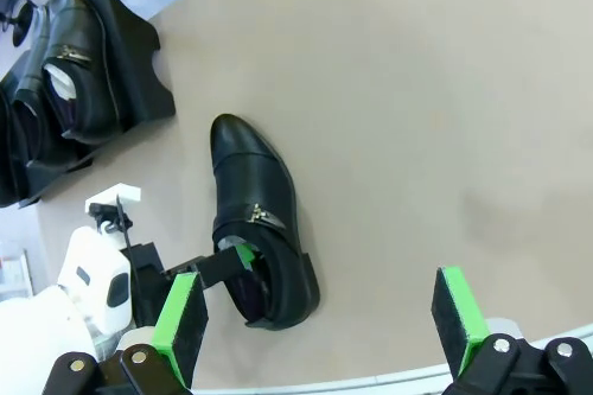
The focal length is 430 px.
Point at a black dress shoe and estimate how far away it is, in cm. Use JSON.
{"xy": [274, 295], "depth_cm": 43.5}
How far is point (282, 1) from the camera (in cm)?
54.7
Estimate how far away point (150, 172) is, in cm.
63.5
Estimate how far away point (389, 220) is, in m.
0.467
